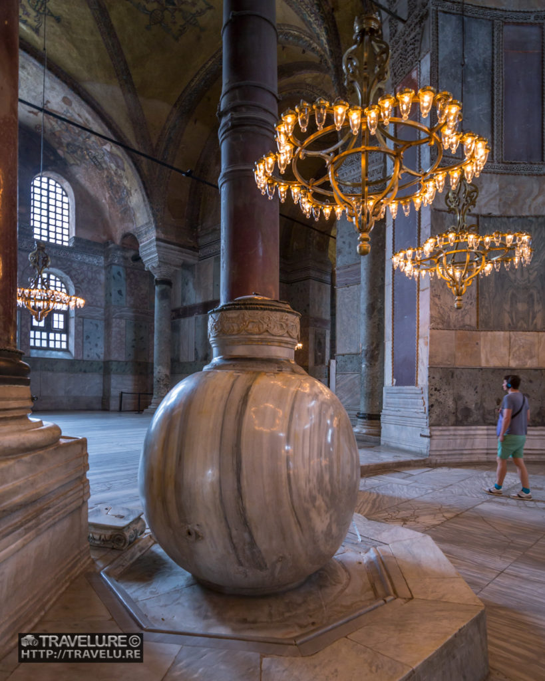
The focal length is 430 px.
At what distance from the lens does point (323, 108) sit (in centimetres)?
461

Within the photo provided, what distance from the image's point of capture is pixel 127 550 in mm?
2150

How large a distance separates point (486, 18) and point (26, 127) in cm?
1539

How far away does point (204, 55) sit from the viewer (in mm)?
13336

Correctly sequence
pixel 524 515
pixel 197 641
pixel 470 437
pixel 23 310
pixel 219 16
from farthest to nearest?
pixel 23 310 > pixel 219 16 > pixel 470 437 > pixel 524 515 > pixel 197 641

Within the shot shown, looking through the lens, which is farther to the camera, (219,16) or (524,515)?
(219,16)

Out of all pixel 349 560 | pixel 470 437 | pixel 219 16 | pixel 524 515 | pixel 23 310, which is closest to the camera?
pixel 349 560

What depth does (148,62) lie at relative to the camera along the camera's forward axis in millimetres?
13547

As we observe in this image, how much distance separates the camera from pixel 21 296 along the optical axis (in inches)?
463

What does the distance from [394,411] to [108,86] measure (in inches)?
532

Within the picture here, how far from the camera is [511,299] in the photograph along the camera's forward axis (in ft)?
24.1

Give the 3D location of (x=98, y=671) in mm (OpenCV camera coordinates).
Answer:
(-513, 975, 1252)

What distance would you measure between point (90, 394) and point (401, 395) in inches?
545

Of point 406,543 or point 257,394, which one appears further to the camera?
point 406,543

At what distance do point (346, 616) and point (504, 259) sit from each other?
6561mm

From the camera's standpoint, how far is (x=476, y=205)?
7.41 meters

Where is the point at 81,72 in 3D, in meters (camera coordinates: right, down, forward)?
(-6.03, -8.46, 13.42)

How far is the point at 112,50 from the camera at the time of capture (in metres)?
13.0

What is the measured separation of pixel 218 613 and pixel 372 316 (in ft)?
24.3

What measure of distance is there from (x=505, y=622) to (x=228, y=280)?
3.94m

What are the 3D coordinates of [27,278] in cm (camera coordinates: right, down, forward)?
(-905, -230, 1572)

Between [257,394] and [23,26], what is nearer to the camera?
[257,394]

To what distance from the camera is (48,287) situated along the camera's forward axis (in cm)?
1225
